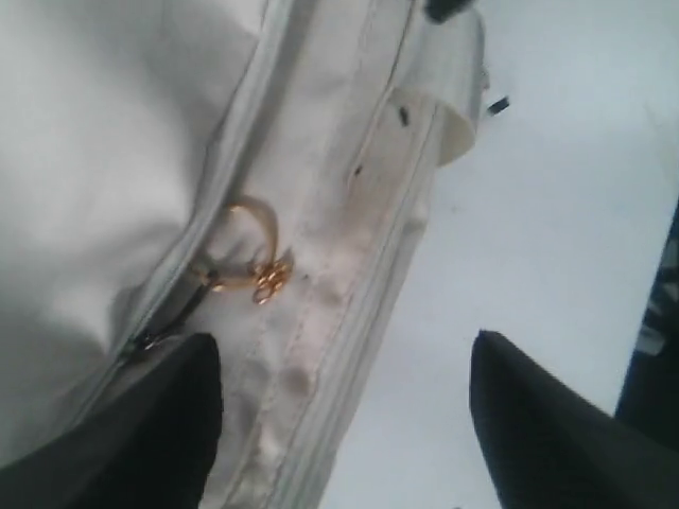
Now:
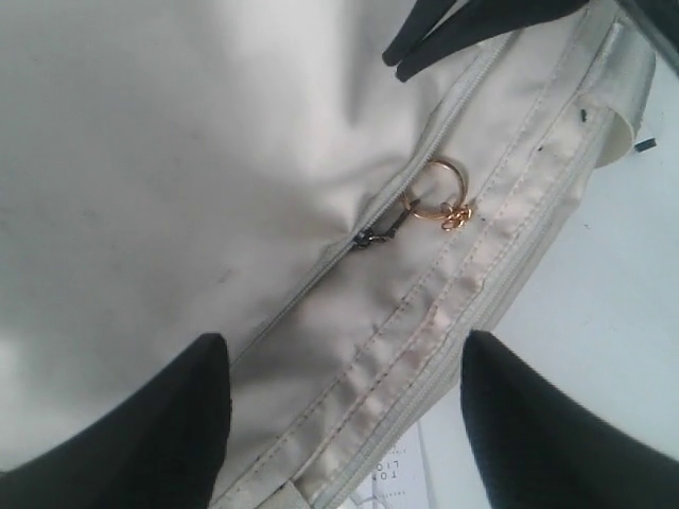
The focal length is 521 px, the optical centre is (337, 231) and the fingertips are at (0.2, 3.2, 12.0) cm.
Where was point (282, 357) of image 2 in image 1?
out of view
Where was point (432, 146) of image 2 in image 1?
[219, 197]
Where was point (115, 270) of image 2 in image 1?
out of view
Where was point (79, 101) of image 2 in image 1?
out of view
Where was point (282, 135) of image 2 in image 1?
out of view
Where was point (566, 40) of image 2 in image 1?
[364, 7]
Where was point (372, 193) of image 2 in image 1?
[135, 285]
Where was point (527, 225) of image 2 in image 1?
[361, 282]
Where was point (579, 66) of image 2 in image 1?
[386, 48]
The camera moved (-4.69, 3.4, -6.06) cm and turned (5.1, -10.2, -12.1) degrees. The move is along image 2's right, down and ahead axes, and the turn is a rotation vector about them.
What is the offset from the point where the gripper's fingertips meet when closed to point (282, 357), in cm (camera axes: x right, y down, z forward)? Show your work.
Match in image 1: out of view, so can't triangulate
Estimated depth ≈ 19.8 cm
Right of the camera = (x − centre x) × depth / focal length = (282 − 337) × 19.8 / 521 = -2.1 cm
Down from the camera = (y − centre y) × depth / focal length = (357 − 231) × 19.8 / 521 = 4.8 cm
From the fingertips = (right, down, depth) − fingertips = (-2.1, 4.8, 19.8) − (0.2, 3.2, 12.0) = (-2.3, 1.6, 7.8) cm
Would the fingertips close on that exact spot? no
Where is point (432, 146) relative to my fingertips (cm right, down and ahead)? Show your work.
Match in image 1: (219, 197)
Lens distortion: small
Corrected for the turn = (219, 197) rotated by (-5.1, 10.2, 12.1) degrees = (318, 230)
Parallax in x = 318 − 432 = -114 px
Pixels from centre = 318 − 337 = -19 px
Depth = (focal length × move right − pixels from centre × move ahead) / parallax = (521 × (-4.69) − (-19) × (-6.06)) / (-114) = (-2443.49 − 115.14) / (-114) = -2558.63 / (-114) = 22.4 cm
Right of the camera = (x − centre x) × depth / focal length = (432 − 337) × 22.4 / 521 = 4.1 cm
Down from the camera = (y − centre y) × depth / focal length = (146 − 231) × 22.4 / 521 = -3.7 cm
From the fingertips = (right, down, depth) − fingertips = (4.1, -3.7, 22.4) − (0.2, 3.2, 12.0) = (3.9, -6.9, 10.4) cm
Would the fingertips close on that exact spot? no
